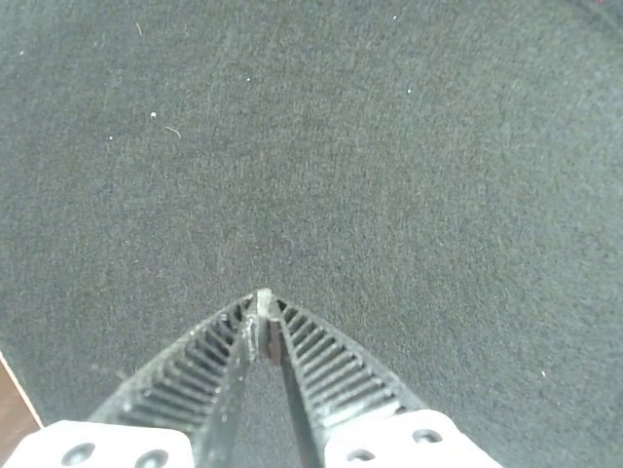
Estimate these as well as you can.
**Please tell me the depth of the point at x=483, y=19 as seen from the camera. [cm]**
Approx. 18.7 cm

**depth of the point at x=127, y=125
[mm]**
Approx. 219 mm

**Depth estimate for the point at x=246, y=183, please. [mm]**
Approx. 198 mm

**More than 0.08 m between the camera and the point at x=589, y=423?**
Yes

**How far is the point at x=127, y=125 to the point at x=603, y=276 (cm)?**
Approx. 21.3 cm

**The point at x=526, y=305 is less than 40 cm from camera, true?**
Yes

